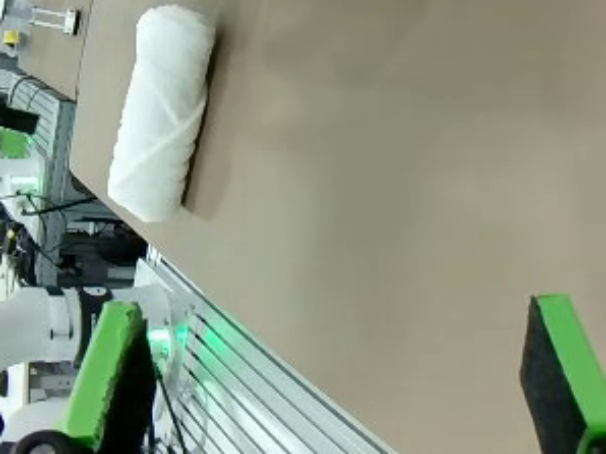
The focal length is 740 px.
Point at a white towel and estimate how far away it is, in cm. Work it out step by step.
Pixel: (175, 39)
Edge pixels: (142, 218), (182, 8)
Size in the image = sqrt((182 - 142)^2 + (218 - 8)^2) = 214 px
True size ≈ 21.8 cm
Depth = focal length * true size / size in the image = 740 * 21.8 / 214 = 75.4 cm
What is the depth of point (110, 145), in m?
1.007
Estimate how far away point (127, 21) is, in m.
1.023
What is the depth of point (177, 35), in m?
0.697
